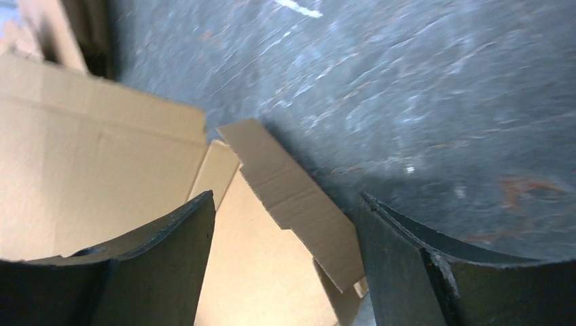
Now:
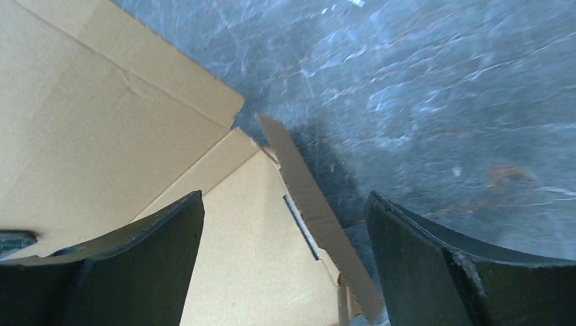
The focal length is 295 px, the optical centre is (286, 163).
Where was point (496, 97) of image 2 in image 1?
[489, 88]
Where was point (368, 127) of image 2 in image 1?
[352, 151]
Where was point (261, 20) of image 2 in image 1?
[238, 58]
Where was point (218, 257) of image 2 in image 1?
[248, 302]
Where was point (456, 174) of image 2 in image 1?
[460, 196]
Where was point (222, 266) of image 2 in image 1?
[253, 311]
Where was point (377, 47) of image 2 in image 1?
[343, 59]
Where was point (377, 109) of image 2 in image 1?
[357, 129]
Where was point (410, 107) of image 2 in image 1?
[391, 121]
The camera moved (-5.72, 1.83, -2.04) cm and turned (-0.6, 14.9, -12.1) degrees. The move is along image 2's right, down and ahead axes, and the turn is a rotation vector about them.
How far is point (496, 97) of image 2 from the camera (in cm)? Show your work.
Match in image 1: (489, 88)
Lens distortion: small
Corrected for the turn = (489, 88) rotated by (0.6, -14.9, 12.1) degrees = (401, 126)
Parallax in x = 401 - 496 = -95 px
Pixels from centre = 401 - 286 = 115 px
Depth = (focal length · move right - pixels from centre · move ahead) / parallax = (295 · (-5.72) - 115 · (-2.04)) / (-95) = (-1687.4 - (-234.6)) / (-95) = -1452.8 / (-95) = 15.3 cm
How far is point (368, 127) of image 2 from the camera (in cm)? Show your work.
Match in image 1: (352, 151)
Lens distortion: small
Corrected for the turn = (352, 151) rotated by (0.6, -14.9, 12.1) degrees = (276, 154)
Parallax in x = 276 - 368 = -92 px
Pixels from centre = 276 - 286 = -10 px
Depth = (focal length · move right - pixels from centre · move ahead) / parallax = (295 · (-5.72) - (-10) · (-2.04)) / (-92) = (-1687.4 - 20.4) / (-92) = -1707.8 / (-92) = 18.6 cm
